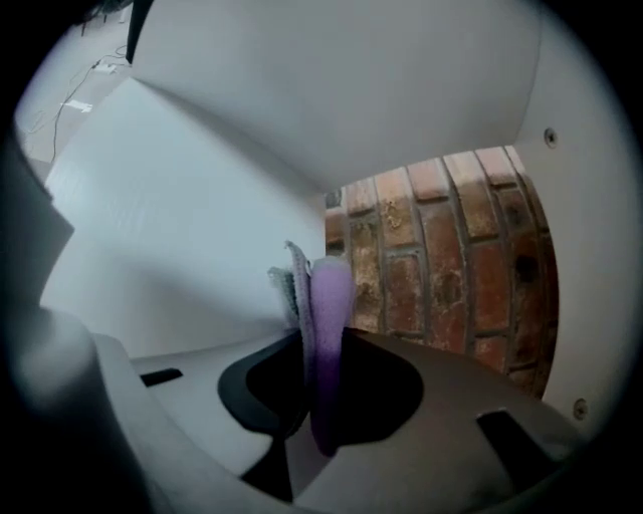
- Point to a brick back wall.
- (443, 260)
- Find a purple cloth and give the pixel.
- (327, 300)
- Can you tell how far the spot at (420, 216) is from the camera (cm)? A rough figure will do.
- As far as I can tell, the spot at (420, 216) is 20 cm from the camera.
